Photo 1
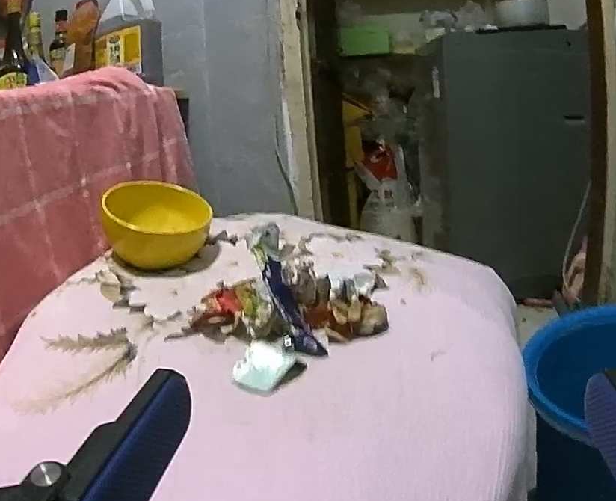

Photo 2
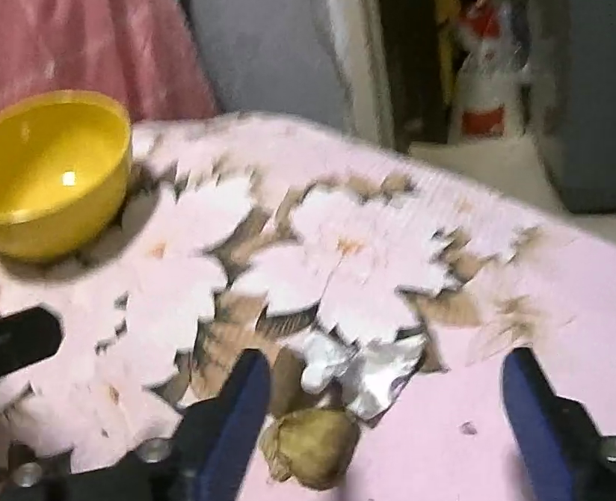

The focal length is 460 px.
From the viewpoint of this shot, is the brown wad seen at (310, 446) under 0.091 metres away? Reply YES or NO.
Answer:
NO
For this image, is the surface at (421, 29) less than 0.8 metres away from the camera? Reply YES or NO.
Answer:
NO
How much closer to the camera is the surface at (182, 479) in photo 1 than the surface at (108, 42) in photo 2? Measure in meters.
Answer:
0.21 metres
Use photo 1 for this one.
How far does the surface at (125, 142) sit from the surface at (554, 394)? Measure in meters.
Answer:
0.68 metres
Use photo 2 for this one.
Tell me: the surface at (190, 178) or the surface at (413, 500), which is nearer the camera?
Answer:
the surface at (413, 500)
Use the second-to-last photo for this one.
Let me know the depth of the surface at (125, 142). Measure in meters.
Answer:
0.64 metres
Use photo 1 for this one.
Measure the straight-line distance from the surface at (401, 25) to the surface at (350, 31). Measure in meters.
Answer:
0.32 metres
